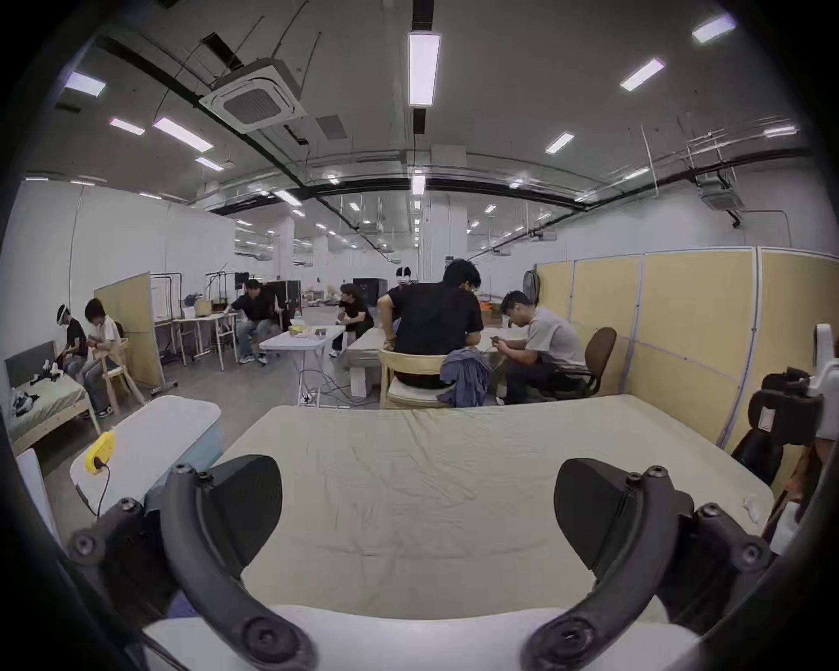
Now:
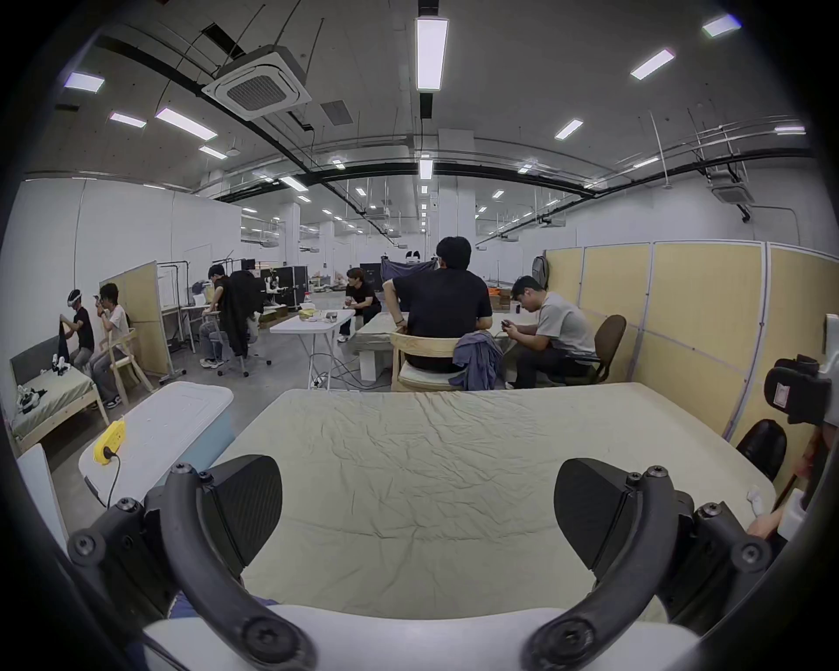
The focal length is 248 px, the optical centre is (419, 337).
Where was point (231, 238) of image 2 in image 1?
[225, 250]
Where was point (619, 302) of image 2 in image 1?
[610, 315]
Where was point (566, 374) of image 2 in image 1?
[557, 388]
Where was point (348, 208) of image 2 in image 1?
[342, 222]
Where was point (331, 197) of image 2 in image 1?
[324, 212]
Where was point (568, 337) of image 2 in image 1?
[558, 351]
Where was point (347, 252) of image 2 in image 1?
[341, 267]
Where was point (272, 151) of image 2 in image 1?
[267, 164]
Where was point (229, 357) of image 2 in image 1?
[219, 371]
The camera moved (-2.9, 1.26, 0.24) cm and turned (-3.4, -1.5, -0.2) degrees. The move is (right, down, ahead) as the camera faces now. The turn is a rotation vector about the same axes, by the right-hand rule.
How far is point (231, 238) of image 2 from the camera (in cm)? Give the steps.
In image 1: (225, 250)
Lens distortion: too large to triangulate
Depth by eye ≈ 459.7 cm
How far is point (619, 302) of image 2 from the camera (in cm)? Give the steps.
In image 1: (610, 315)
Lens distortion: too large to triangulate
Depth by eye ≈ 164.9 cm
